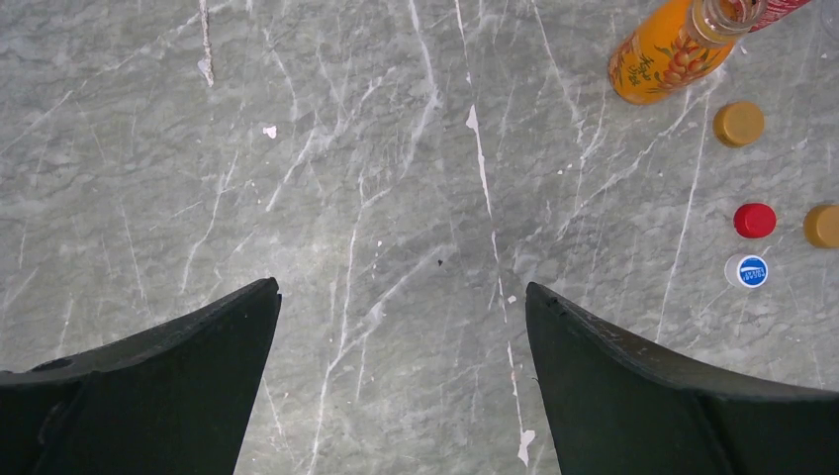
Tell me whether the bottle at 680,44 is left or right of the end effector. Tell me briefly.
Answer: Easy: right.
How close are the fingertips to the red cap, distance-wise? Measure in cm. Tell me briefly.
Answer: The gap is 38.7 centimeters.
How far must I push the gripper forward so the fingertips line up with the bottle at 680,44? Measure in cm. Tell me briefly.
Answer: Roughly 22.0 centimeters ahead of the tips.
